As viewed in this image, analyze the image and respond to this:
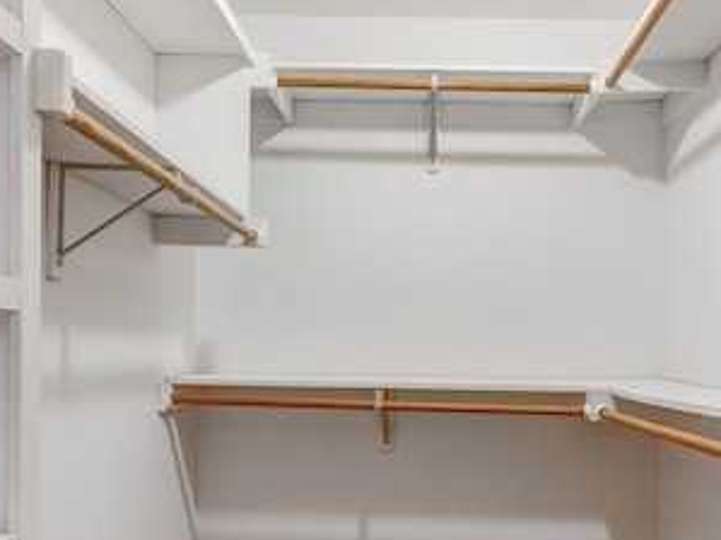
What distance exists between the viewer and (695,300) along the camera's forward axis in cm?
207

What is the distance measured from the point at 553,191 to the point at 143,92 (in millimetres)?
1319

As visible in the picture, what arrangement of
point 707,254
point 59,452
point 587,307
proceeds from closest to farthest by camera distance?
point 59,452 → point 707,254 → point 587,307

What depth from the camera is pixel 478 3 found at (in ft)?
7.68

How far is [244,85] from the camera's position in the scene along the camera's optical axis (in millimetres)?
2091

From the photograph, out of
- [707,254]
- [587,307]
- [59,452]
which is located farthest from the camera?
[587,307]

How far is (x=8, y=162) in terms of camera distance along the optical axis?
2.72ft

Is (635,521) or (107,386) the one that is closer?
(107,386)

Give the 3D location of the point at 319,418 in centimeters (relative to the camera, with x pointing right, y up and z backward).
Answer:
(-13, -51, -240)

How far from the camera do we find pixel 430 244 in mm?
2451

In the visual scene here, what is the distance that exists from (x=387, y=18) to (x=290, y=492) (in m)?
1.64

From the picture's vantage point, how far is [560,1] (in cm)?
230

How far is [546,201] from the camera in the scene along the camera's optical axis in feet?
7.99

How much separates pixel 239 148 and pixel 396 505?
4.13ft

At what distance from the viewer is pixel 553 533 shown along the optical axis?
2.28m

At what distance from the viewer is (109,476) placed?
178 centimetres

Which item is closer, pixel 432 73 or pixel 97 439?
pixel 97 439

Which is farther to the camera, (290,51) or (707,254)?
(290,51)

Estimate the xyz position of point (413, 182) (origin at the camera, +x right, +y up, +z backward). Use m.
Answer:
(0.19, 0.29, -2.48)

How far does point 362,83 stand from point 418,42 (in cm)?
41

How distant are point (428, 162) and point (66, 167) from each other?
1220 mm

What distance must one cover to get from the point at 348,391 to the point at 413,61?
1.12 m

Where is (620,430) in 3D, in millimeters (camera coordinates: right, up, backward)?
(892, -548, -2289)
